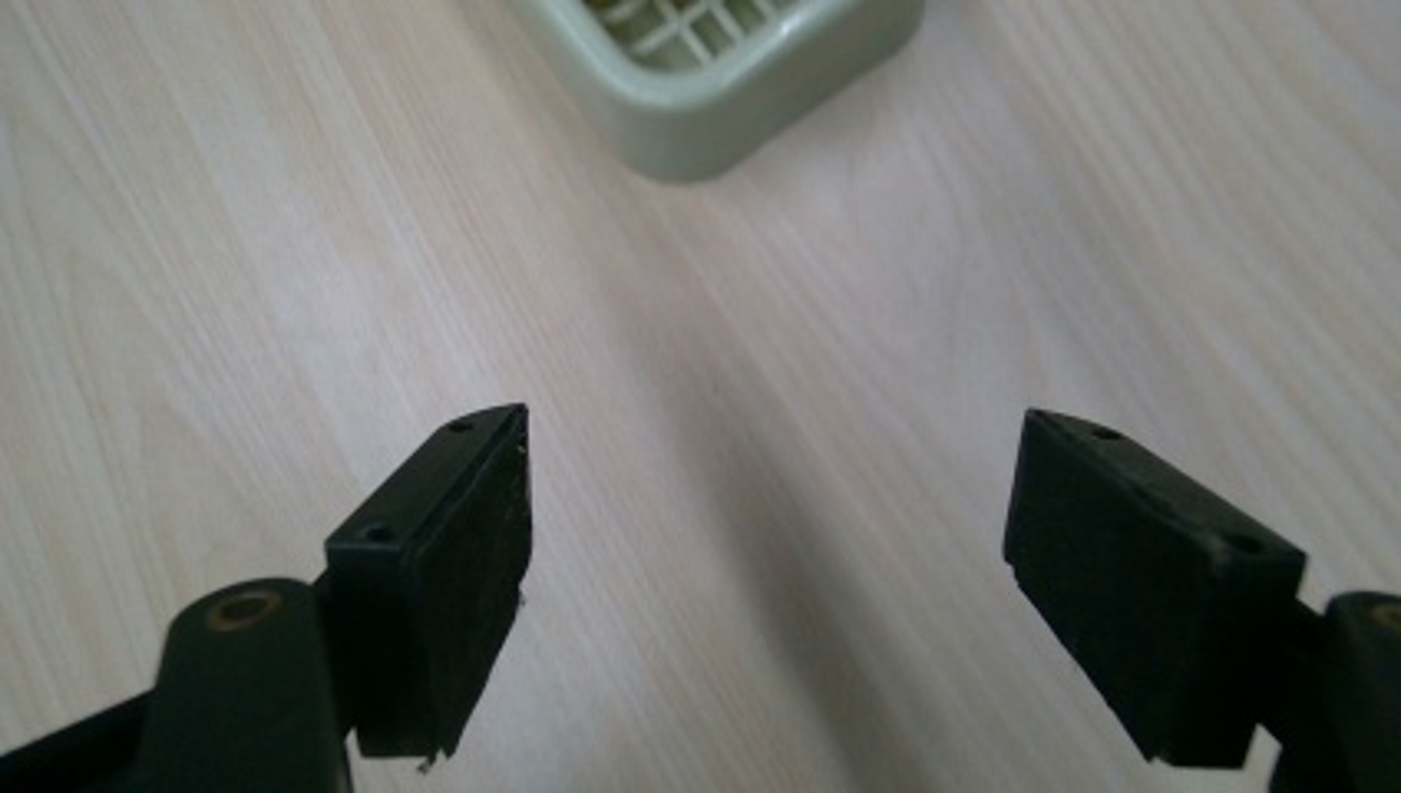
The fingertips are 5.2 cm off the table.
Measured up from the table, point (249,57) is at 0.0 cm.
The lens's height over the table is 16.5 cm.
